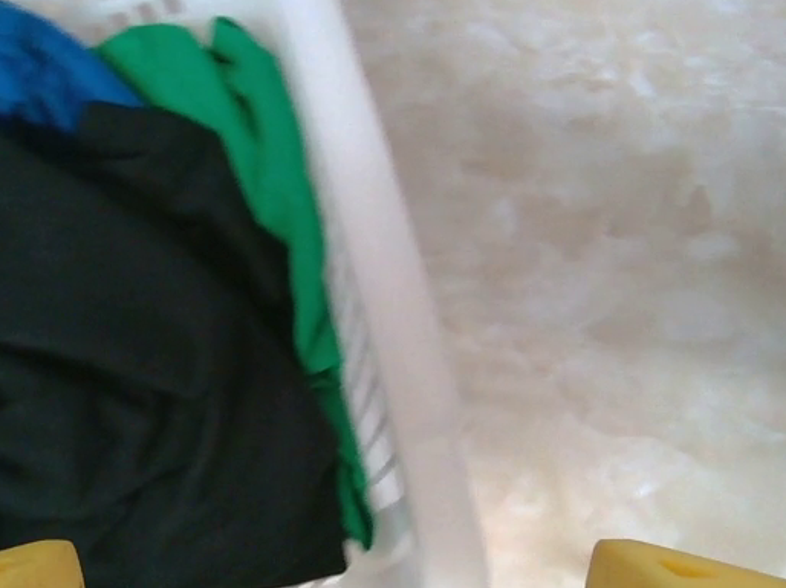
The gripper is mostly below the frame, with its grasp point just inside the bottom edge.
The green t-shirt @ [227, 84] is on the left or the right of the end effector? Left, I think.
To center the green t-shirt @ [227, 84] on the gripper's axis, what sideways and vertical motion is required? You'd move 3.7 cm left and 6.3 cm up.
